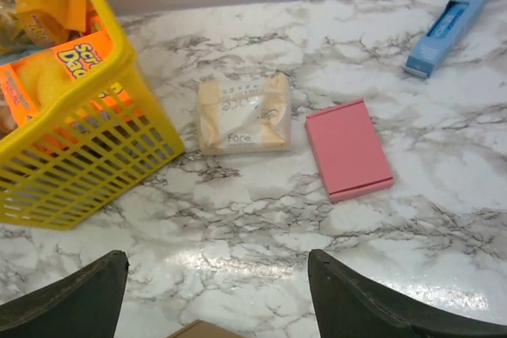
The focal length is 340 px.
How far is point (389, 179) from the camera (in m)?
0.43
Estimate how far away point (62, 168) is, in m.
0.44
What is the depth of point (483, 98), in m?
0.45
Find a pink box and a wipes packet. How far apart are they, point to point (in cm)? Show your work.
Pink box: at (352, 163), depth ≈ 44.7 cm
Wipes packet: at (243, 117), depth ≈ 46.5 cm
Gap in the image plane ≈ 15.6 cm
Depth gap = 46.5 - 44.7 = 1.8 cm
Distance = √(gap in the image plane² + depth gap²) = √(15.6² + 1.8²) = 15.7 cm
